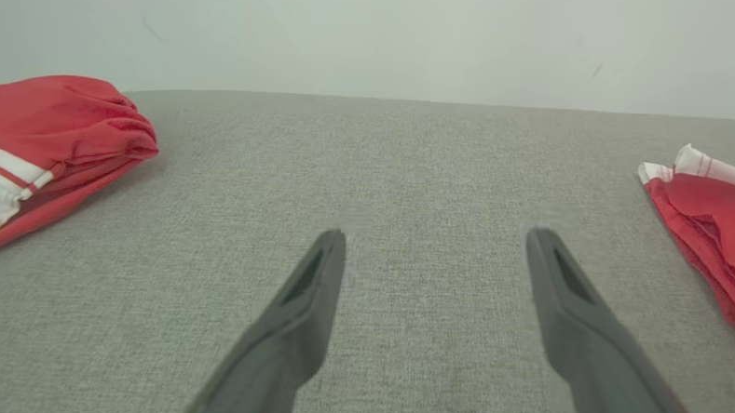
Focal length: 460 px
From where this photo was taken, how far away is the spot at (418,206), in centimetres? Round it. Digits only. Answer: 28
The spot at (41,79) is how far from the camera, in centimetres? Round it. Digits only. Answer: 31
Which is nearer to the camera, would you say: the spot at (384,192) or the spot at (485,250)? Answer: spot at (485,250)
What's the depth of the spot at (290,253) in this frame, in centimetres? Round it. Digits only. Answer: 25
Looking at this photo, what's the depth of the spot at (58,161), in centimetres? Round it. Digits only. Answer: 28
